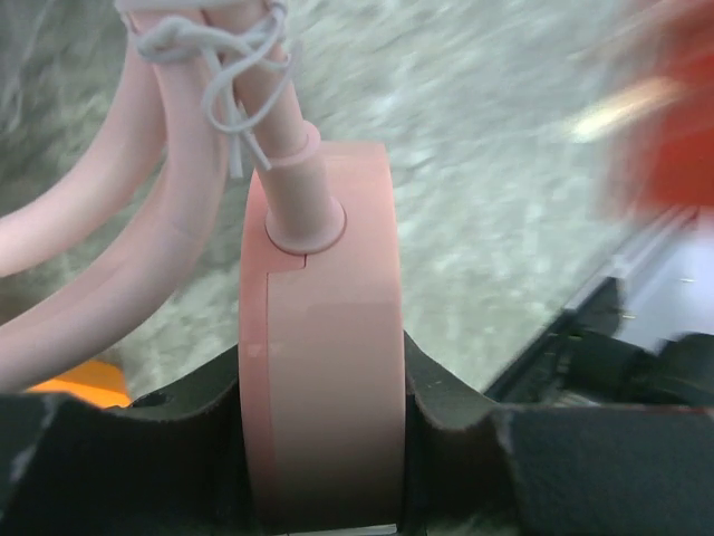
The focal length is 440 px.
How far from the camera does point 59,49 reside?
0.534 ft

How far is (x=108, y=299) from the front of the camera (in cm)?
6.9

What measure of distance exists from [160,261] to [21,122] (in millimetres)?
141

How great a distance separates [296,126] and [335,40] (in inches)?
7.30

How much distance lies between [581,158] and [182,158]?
1.301 feet

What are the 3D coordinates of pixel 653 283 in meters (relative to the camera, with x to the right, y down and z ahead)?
(0.360, 0.015, 0.523)

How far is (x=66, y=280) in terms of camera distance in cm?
18.0

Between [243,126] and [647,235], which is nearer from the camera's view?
[243,126]

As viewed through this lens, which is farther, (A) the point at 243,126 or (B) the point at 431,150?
(B) the point at 431,150

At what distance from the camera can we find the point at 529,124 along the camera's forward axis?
0.331 metres

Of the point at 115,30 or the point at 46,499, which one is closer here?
the point at 46,499

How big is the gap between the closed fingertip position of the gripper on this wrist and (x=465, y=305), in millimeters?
203

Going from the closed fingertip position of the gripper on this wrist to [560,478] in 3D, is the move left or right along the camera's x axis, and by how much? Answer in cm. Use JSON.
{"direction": "right", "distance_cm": 2.0}

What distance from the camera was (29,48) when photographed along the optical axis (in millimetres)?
158

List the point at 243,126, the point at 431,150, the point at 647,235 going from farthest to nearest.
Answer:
the point at 647,235 > the point at 431,150 > the point at 243,126

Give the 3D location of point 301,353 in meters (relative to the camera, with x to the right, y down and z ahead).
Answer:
(-0.009, 0.014, 0.077)

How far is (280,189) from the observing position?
0.073m

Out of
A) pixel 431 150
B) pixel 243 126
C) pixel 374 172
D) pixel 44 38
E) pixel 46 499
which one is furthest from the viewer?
pixel 431 150

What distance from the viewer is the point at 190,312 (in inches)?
8.35

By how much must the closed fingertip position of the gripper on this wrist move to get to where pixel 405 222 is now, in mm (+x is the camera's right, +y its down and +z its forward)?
(38, -48, 130)

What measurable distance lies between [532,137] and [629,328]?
31.4 centimetres

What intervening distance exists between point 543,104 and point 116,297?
35.0cm

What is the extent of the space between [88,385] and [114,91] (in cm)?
11.8

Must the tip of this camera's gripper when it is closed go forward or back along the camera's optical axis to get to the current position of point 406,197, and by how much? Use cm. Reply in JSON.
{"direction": "forward", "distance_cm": 12.6}

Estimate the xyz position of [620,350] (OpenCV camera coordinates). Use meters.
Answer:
(0.232, 0.069, 0.378)

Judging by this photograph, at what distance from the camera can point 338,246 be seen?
82 mm

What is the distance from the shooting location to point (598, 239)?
0.429 m
